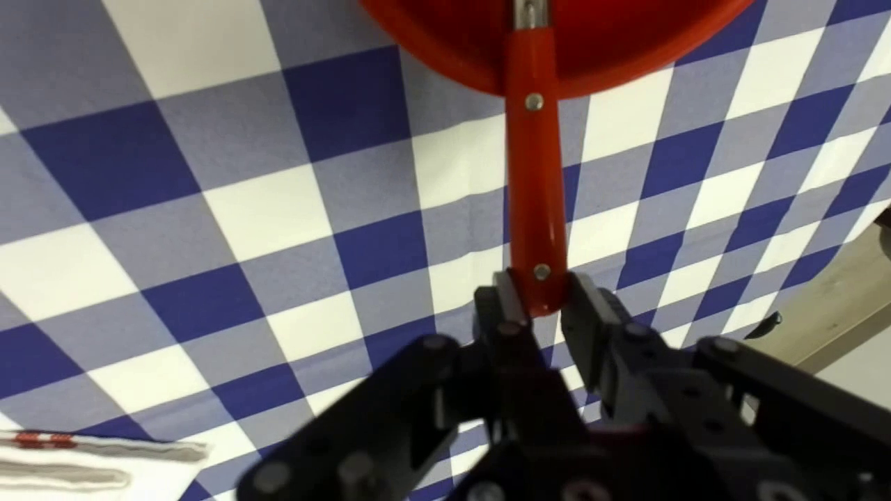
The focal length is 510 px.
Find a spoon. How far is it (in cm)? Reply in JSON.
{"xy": [535, 175], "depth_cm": 16.1}
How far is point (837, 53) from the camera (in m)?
0.27
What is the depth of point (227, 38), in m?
0.17
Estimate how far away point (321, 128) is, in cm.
20.3
